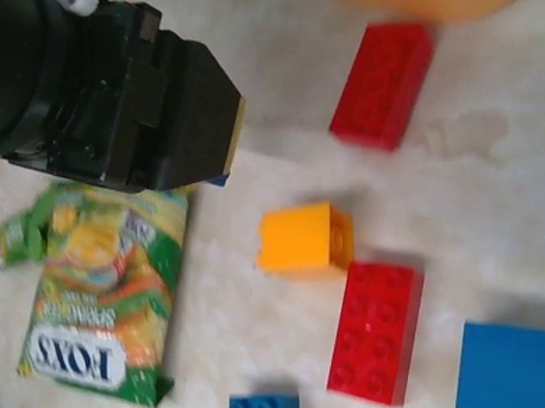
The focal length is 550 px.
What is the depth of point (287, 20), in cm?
35.9
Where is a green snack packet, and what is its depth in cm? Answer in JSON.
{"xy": [101, 312], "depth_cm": 34.5}
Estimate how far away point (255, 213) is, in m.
0.333
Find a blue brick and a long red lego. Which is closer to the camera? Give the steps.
Blue brick: at (505, 382), depth ~ 20.7 cm
Long red lego: at (380, 302), depth ~ 25.5 cm
Compare the depths: 20.7 < 25.5
Answer: blue brick
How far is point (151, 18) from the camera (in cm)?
18.5
